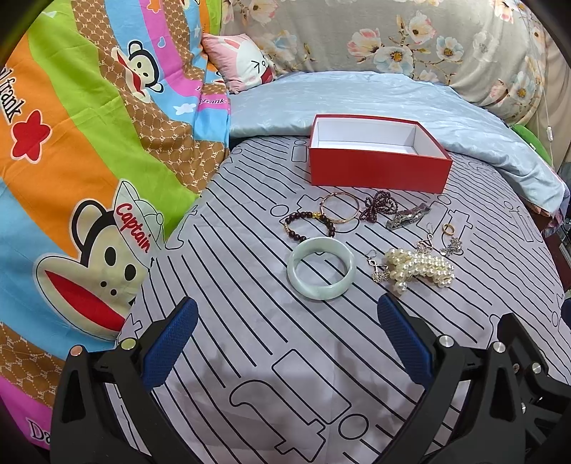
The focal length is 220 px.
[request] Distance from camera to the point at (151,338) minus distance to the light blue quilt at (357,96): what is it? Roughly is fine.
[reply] -21 inches.
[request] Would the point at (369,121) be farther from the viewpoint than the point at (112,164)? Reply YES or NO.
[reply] YES.
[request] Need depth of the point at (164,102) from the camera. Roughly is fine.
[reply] 17 inches.
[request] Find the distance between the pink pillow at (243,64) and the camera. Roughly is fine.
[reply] 30 inches.
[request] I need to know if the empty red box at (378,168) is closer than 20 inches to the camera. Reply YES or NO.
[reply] YES.
